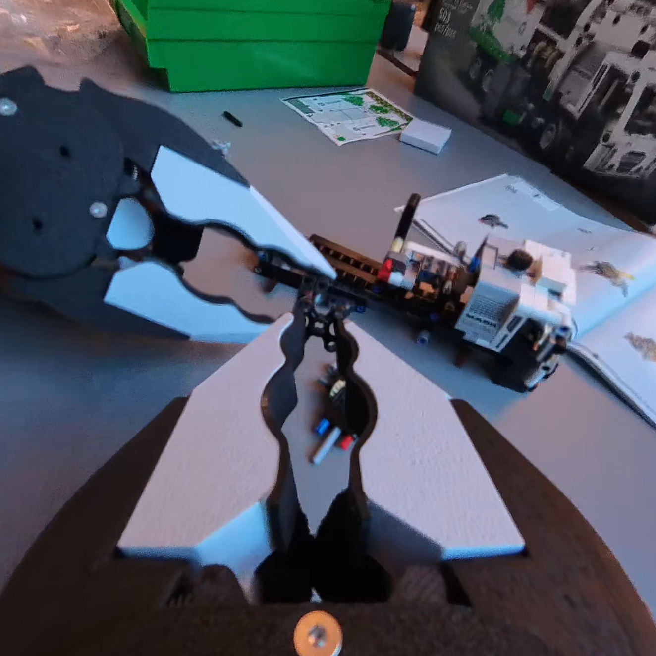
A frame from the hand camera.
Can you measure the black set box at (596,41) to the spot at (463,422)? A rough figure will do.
They're about 51cm apart.

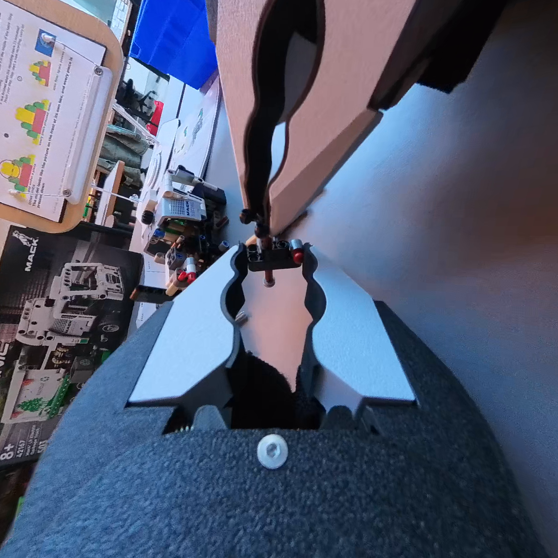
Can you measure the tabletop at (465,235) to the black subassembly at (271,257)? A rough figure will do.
They're about 9cm apart.

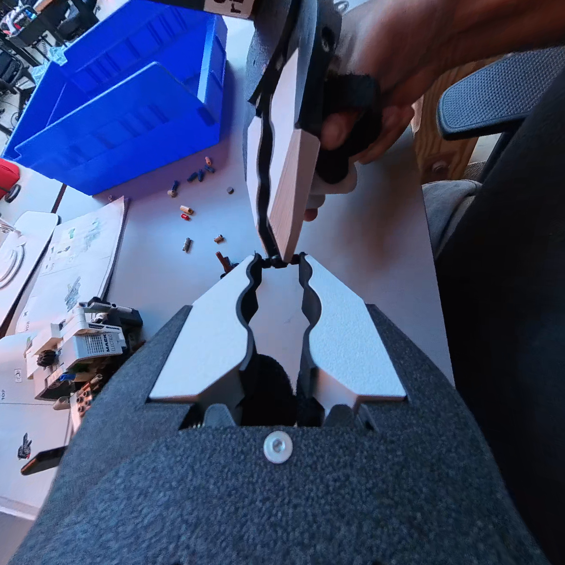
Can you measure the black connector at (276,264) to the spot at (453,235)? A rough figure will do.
They're about 15cm apart.

